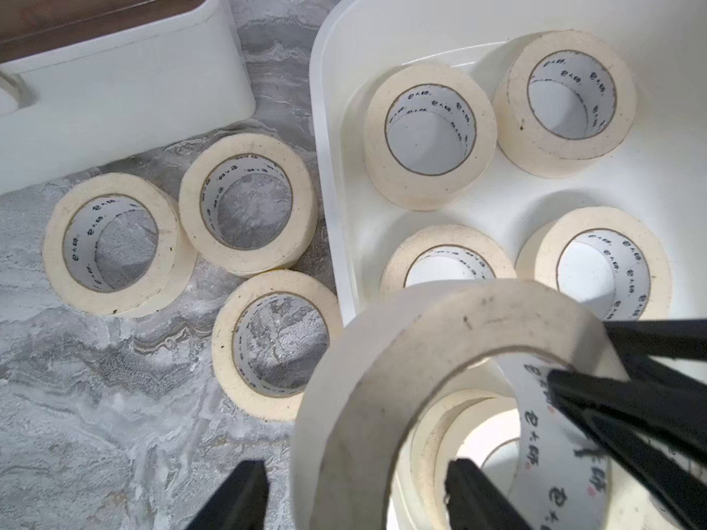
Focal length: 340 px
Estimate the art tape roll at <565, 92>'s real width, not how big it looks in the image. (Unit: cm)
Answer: Around 11.3 centimetres across.
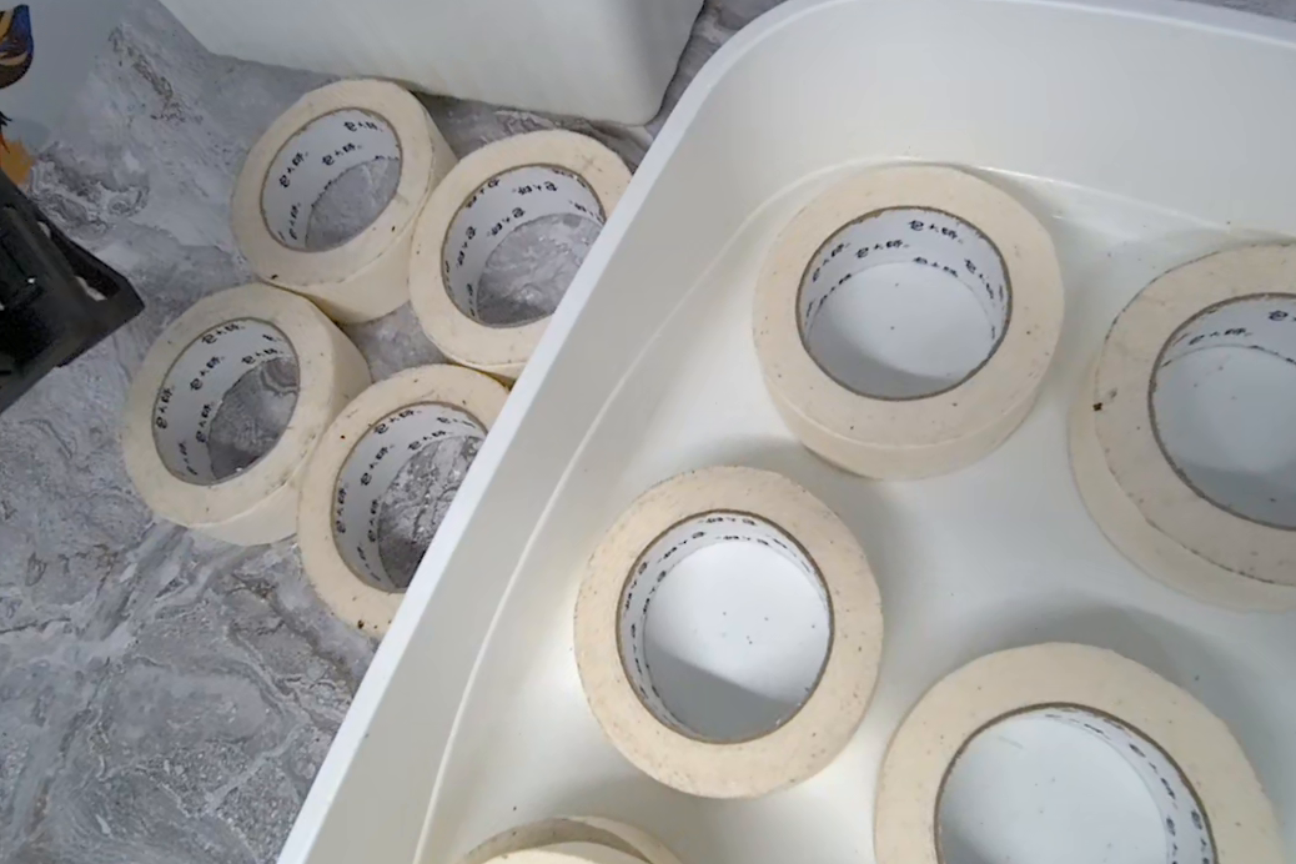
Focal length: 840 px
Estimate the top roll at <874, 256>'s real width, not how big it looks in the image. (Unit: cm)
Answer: Around 11.7 centimetres across.
